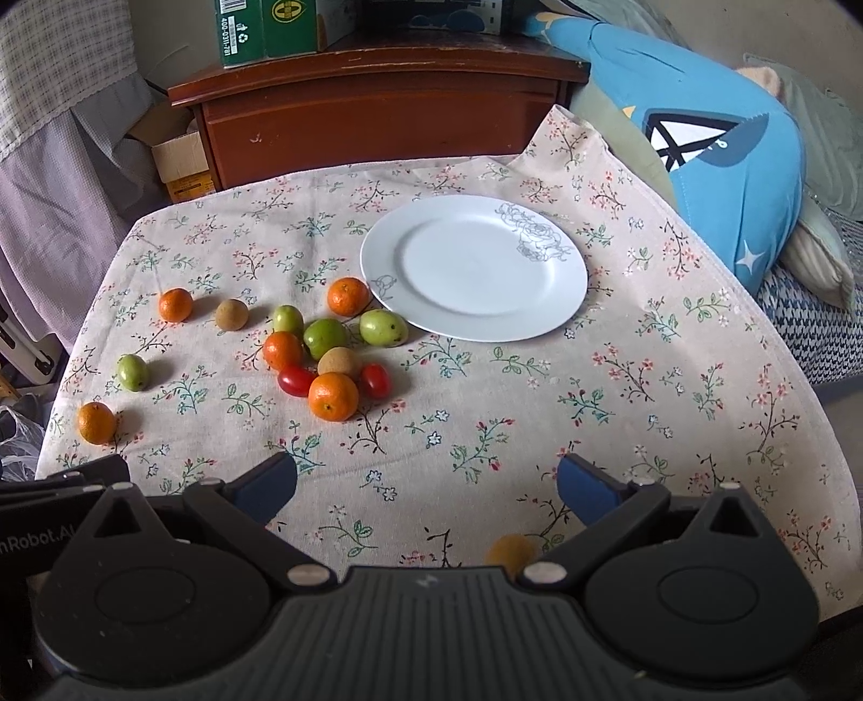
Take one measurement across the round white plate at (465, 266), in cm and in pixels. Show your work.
Actual size ≈ 20.5 cm
Edge pixels: (360, 252), (587, 284)
Size in the image = √((587 − 360)² + (284 − 252)²) = 229 px
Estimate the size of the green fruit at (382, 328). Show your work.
Actual size ≈ 3.5 cm
Edge pixels: (360, 328), (408, 328)
Size in the image = 408 − 360 = 48 px
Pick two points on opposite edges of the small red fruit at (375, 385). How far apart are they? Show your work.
Actual size ≈ 2.5 cm
Edge pixels: (375, 363), (375, 399)
Size in the image = 399 − 363 = 36 px
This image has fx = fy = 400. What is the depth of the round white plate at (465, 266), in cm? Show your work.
Depth = focal length × actual size ÷ size in the image = 400 × 20.5 ÷ 229 = 35.8 cm
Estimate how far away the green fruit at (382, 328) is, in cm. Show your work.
Depth = focal length × actual size ÷ size in the image = 400 × 3.5 ÷ 48 = 29.2 cm
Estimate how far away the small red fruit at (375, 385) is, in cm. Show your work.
Depth = focal length × actual size ÷ size in the image = 400 × 2.5 ÷ 36 = 27.8 cm
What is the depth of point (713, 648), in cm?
3.3
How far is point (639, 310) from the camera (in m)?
0.335
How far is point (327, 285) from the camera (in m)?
0.345
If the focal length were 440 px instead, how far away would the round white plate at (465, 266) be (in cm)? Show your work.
Depth = focal length × actual size ÷ size in the image = 440 × 20.5 ÷ 229 = 39.4 cm
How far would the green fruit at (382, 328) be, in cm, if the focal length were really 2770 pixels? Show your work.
Depth = focal length × actual size ÷ size in the image = 2770 × 3.5 ÷ 48 = 202.0 cm
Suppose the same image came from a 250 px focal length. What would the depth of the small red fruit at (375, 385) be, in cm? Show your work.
Depth = focal length × actual size ÷ size in the image = 250 × 2.5 ÷ 36 = 17.4 cm
